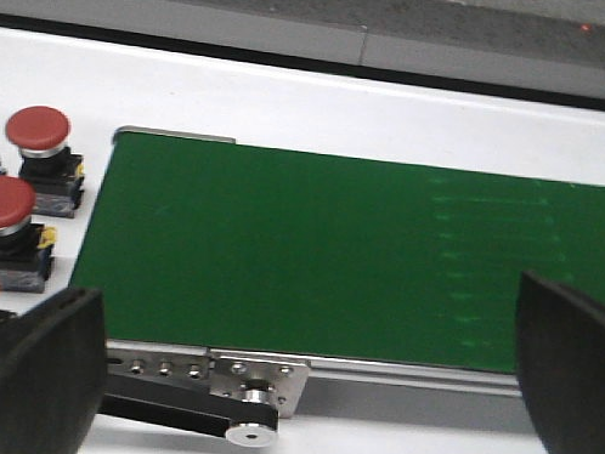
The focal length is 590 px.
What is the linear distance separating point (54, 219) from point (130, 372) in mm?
168

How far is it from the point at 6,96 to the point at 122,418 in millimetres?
312

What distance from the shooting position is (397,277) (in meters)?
0.348

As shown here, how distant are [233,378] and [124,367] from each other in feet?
0.180

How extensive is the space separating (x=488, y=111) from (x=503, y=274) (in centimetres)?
26.0

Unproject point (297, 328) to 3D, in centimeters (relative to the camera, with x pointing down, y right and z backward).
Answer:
(5.3, -0.3, -31.8)

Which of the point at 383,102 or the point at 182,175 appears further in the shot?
the point at 383,102

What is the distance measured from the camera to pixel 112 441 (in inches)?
13.27

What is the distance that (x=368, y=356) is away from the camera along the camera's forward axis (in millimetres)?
314

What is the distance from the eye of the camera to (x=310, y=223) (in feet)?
1.191

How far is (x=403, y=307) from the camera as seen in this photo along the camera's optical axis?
33.5 cm

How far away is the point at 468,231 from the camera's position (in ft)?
1.237

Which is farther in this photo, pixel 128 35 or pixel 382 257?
pixel 128 35

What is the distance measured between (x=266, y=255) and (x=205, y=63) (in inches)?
11.08

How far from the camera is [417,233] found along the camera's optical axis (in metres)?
0.370

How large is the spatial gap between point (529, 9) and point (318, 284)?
1.122 feet

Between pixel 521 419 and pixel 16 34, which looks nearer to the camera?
pixel 521 419

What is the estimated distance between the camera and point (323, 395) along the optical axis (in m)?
0.369

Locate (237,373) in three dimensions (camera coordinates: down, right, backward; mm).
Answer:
(74, -33, -310)

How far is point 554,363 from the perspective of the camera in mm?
92

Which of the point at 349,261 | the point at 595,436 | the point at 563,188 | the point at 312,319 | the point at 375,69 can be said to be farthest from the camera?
the point at 375,69

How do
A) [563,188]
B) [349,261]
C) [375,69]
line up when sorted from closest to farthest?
[349,261] < [563,188] < [375,69]

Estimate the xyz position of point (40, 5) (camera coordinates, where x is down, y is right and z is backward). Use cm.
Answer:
(-20.2, -23.8, -53.6)
